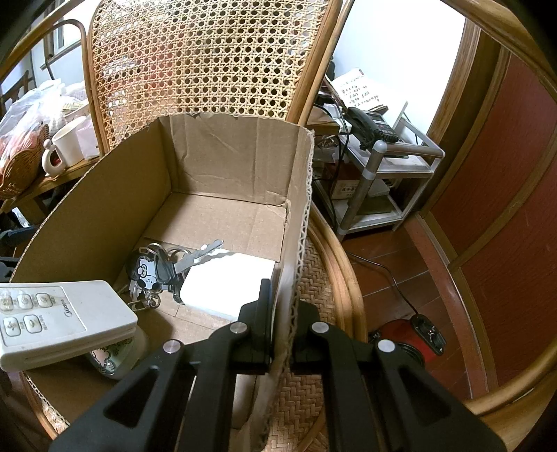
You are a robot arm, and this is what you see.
Query: Is the camera closer to the white block at (226, 282) than to the phone at (374, 137)?
Result: Yes.
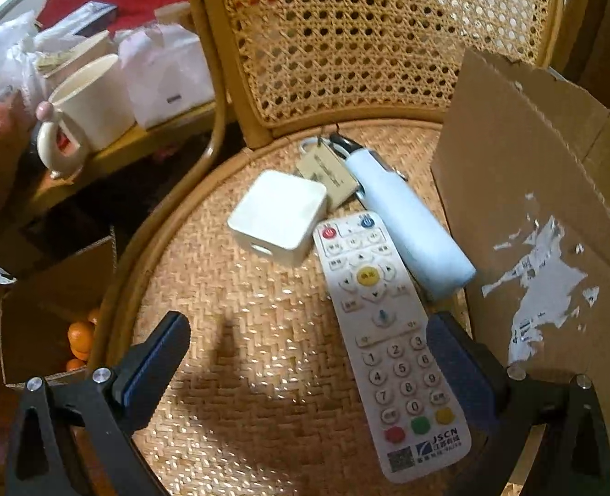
Query: Is the camera closer to the pale blue cylinder at (409, 226) than to the cream mug at (83, 111)?
Result: Yes.
